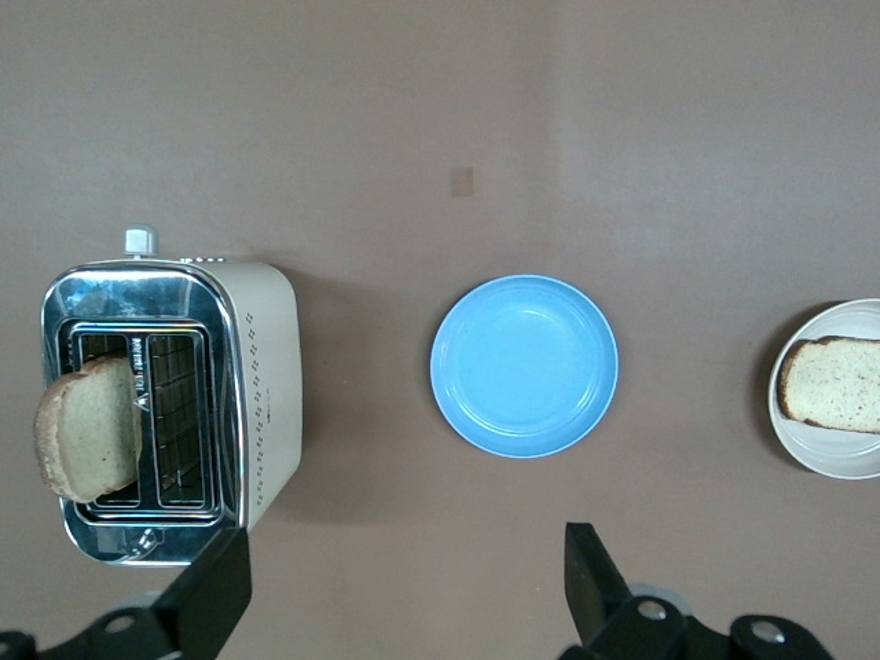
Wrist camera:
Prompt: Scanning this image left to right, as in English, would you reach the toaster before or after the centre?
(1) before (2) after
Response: 1

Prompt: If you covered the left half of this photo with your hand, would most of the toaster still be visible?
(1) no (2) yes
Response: 1

